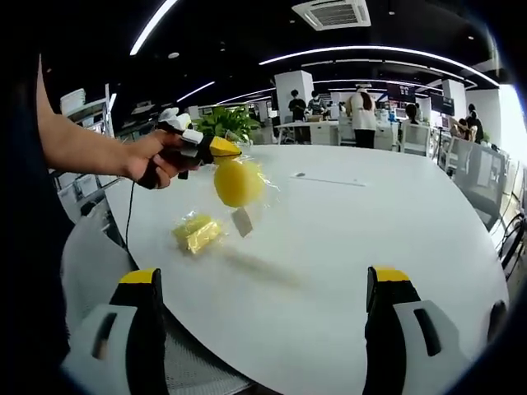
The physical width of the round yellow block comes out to 7.6 cm.
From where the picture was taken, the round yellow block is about 25.1 cm away.
